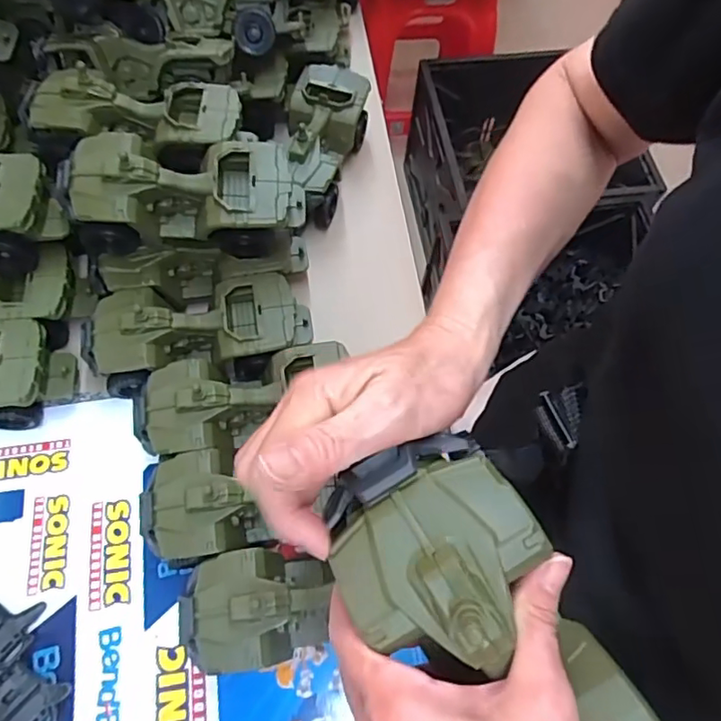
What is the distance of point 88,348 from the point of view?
0.484 metres

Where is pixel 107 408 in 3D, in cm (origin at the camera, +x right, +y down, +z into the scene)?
(-23.1, 4.3, 52.2)

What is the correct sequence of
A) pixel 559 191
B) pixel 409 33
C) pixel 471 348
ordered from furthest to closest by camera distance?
pixel 409 33 > pixel 559 191 > pixel 471 348

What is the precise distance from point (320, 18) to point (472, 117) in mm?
856

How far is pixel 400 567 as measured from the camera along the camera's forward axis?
22.1 cm

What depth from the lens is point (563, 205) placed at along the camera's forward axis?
32.0 centimetres

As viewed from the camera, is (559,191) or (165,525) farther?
(165,525)

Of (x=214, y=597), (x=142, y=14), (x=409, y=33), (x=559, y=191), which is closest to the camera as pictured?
(x=559, y=191)

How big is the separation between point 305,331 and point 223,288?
8.4 cm

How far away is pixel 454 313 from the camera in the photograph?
10.64 inches

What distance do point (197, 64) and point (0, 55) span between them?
0.194 m

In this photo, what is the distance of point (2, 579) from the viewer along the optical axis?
45.9 centimetres

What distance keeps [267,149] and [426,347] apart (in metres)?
0.309

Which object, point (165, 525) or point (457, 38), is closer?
point (165, 525)

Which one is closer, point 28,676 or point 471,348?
point 471,348

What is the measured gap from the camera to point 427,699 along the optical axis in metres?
0.205

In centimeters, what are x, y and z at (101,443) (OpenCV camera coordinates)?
(-23.1, 7.4, 51.2)

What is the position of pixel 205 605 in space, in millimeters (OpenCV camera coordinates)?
(-109, 172, 403)

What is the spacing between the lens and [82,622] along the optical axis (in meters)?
0.452

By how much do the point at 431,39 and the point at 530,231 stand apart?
1.534 meters

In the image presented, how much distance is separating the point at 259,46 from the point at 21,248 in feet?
1.019

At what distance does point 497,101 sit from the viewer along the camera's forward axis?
1379mm

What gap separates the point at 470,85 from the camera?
1.305 m
